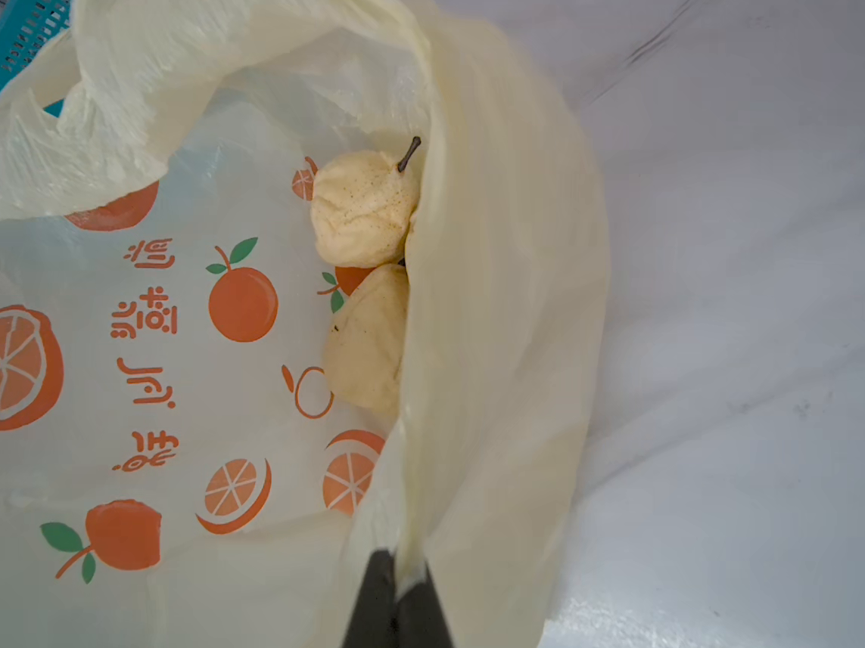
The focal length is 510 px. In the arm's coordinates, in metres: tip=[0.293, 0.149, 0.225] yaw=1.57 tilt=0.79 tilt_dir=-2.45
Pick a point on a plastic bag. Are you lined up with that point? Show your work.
Plastic bag: pixel (116, 620)
Where the gripper would land if lowered straight down: (614, 439)
Error right in the image ≈ -0.182 m
Error up in the image ≈ -0.071 m
Image right, in the arm's axes = (cos(yaw), sin(yaw)) = (cos(1.57), sin(1.57)) = (0.001, 1.000)
Image up, in the arm's axes = (-sin(yaw), cos(yaw)) = (-1.000, 0.001)
Move = error right × image right + error up × image up = -0.182 × (0.001, 1.000) + (-0.071) × (-1.000, 0.001) = (0.071, -0.182) m
Target = tip + move = (0.293, 0.149) + (0.071, -0.182) = (0.364, -0.033) m
Distance to move = √(0.071² + (-0.182)²) = 0.195 m
Lined up (within 0.02 m)? 0.195 ≥ 0.02, so no
